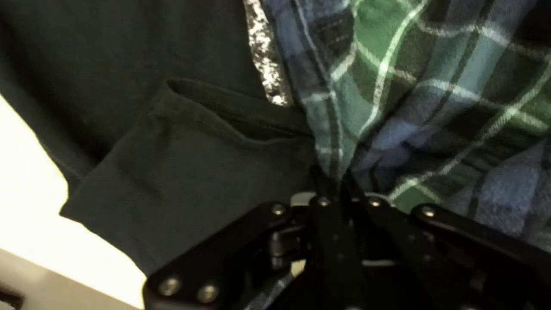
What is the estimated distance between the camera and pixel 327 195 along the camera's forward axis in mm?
135

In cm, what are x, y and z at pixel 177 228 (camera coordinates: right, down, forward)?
(-6.7, 4.9, 21.2)

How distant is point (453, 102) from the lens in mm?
150

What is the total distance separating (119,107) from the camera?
19.0 centimetres

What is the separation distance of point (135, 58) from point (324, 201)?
0.436 ft

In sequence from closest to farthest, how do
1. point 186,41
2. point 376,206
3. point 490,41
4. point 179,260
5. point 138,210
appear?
1. point 179,260
2. point 376,206
3. point 490,41
4. point 186,41
5. point 138,210

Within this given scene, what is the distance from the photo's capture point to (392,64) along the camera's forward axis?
0.148 meters

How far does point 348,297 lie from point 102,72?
0.179m

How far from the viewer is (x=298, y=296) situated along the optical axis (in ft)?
0.269

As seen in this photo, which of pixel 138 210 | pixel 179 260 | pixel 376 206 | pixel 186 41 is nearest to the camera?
pixel 179 260

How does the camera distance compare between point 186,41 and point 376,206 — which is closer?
point 376,206

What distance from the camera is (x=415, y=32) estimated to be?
146 mm

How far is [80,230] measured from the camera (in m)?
0.244

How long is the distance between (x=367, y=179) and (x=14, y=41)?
20.8 cm

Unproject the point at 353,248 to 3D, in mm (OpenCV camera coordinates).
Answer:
(23, 27, 93)

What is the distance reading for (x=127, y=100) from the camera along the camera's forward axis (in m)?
0.188

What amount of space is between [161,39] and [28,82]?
0.081 meters

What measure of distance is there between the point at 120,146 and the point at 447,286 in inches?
6.91

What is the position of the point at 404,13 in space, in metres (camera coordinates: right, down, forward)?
(0.059, -0.065, 0.145)

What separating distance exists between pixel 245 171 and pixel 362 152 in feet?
0.248

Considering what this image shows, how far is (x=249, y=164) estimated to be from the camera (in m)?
0.198

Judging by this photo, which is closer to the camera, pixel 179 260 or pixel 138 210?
pixel 179 260

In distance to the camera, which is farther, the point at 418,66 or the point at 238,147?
the point at 238,147
